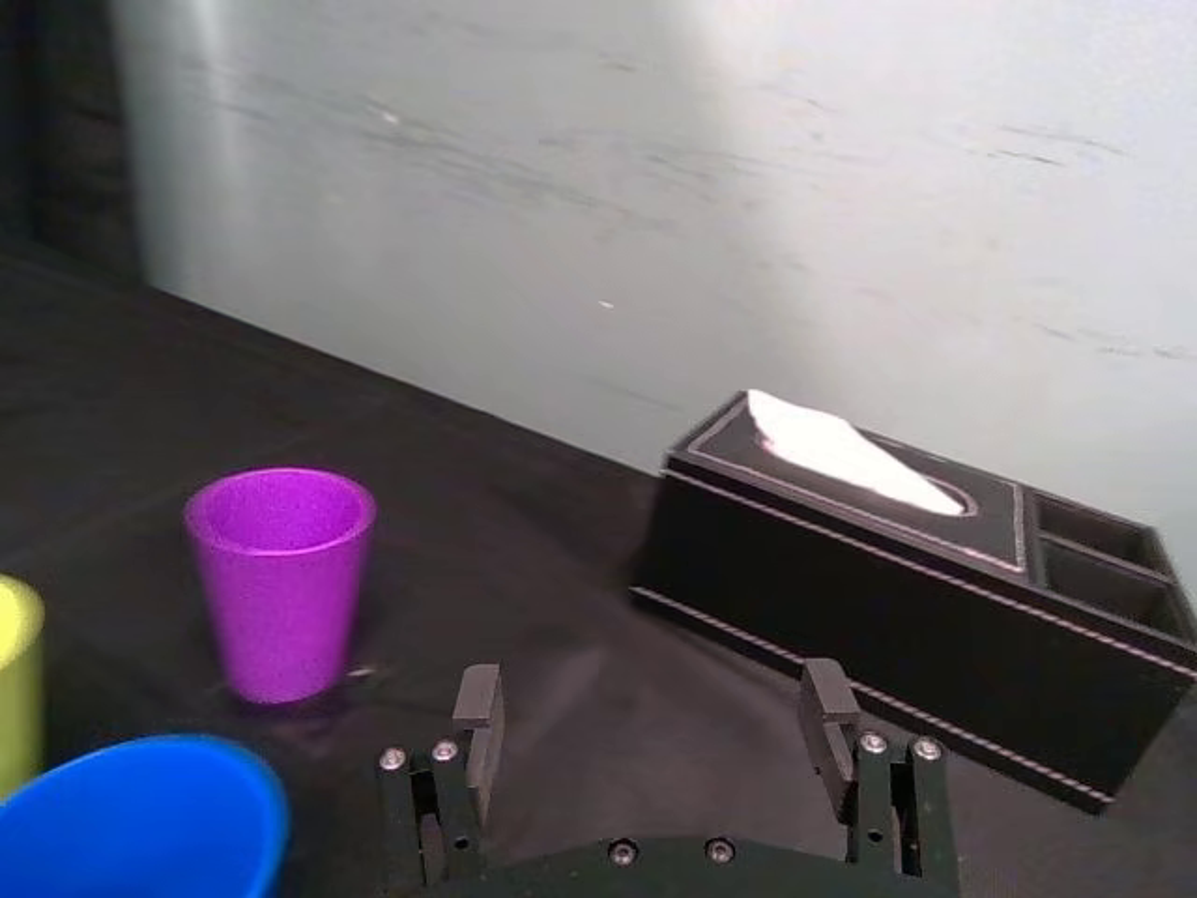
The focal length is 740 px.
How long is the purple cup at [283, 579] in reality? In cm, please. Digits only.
9.7

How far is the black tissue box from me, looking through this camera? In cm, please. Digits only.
33.0

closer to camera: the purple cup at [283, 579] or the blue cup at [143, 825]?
blue cup

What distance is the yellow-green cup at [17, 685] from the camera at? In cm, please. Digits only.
20.8

